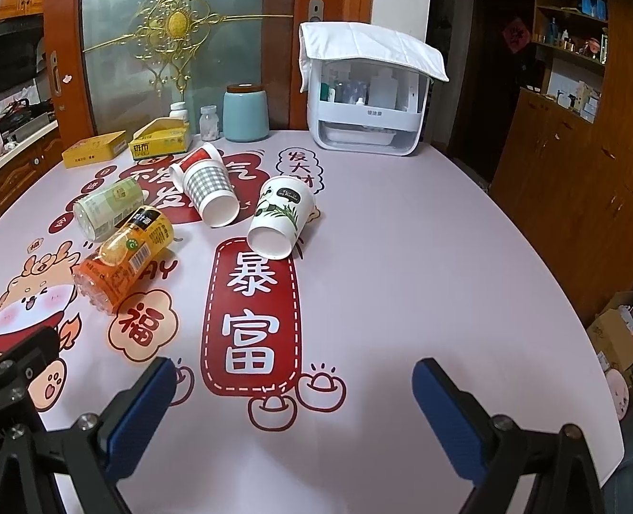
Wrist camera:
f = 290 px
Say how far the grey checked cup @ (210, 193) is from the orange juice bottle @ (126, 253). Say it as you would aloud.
thirteen centimetres
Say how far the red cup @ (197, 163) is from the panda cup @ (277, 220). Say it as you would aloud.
seventeen centimetres
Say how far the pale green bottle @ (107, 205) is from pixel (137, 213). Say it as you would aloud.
ten centimetres
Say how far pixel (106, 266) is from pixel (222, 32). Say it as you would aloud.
sixty-eight centimetres
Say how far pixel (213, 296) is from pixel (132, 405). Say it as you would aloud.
twenty-three centimetres
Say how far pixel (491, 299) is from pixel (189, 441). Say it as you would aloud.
thirty-seven centimetres
